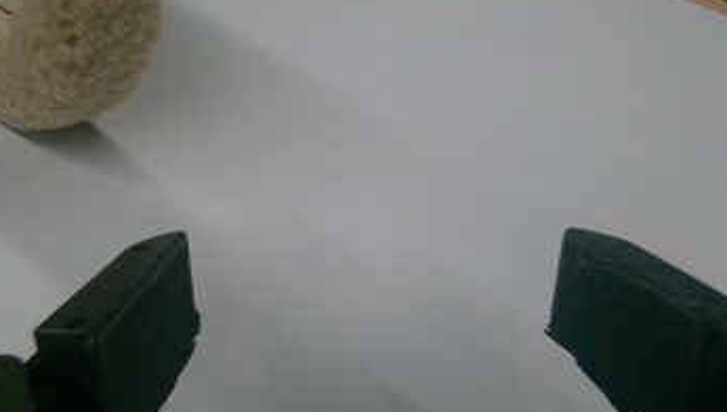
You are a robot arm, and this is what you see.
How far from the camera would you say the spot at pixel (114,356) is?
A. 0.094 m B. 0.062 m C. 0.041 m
B
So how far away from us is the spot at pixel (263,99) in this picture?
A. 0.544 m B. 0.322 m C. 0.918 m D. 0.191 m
D
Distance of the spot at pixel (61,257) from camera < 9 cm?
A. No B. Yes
A
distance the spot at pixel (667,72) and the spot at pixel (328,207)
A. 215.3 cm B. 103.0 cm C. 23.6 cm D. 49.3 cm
C
